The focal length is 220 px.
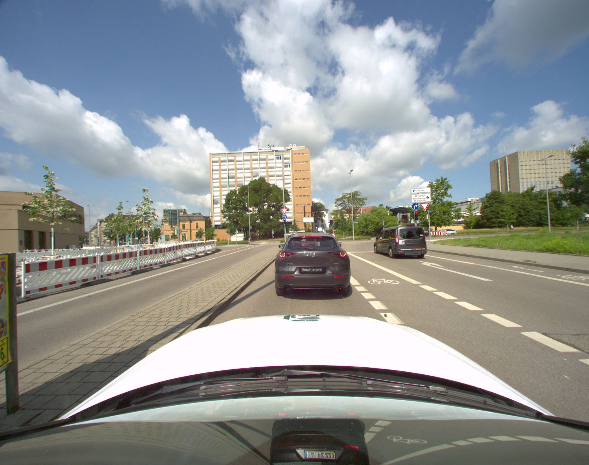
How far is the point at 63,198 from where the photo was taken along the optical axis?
494 inches

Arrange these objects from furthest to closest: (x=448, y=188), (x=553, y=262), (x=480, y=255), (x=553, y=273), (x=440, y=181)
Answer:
1. (x=440, y=181)
2. (x=448, y=188)
3. (x=480, y=255)
4. (x=553, y=262)
5. (x=553, y=273)

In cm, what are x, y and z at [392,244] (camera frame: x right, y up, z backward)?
(527, -76, -1240)

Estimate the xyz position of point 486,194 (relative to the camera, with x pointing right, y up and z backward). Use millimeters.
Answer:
(56391, 10796, -65999)

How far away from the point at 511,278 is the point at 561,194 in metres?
85.8

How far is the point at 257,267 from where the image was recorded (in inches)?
354

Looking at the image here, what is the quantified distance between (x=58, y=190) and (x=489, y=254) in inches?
963

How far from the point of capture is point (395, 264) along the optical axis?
993 centimetres

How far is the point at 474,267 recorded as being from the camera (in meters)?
8.84

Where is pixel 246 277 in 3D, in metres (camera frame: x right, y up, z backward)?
(-1.66, -1.46, -7.01)

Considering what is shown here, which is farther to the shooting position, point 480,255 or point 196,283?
point 480,255

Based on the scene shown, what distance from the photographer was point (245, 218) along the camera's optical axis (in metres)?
63.6

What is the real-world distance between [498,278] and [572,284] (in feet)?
4.90

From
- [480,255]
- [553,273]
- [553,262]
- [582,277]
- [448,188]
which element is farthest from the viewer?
[448,188]

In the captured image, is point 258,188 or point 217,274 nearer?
point 217,274

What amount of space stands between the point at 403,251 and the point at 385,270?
3969 millimetres

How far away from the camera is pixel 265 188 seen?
66085 millimetres

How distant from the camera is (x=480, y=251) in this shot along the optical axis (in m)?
13.2

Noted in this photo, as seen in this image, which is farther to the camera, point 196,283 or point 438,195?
point 438,195

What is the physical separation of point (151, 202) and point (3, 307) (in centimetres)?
1518

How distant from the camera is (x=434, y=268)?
28.7 feet

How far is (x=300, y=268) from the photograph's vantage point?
4.81 meters

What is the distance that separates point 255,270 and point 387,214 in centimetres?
5281
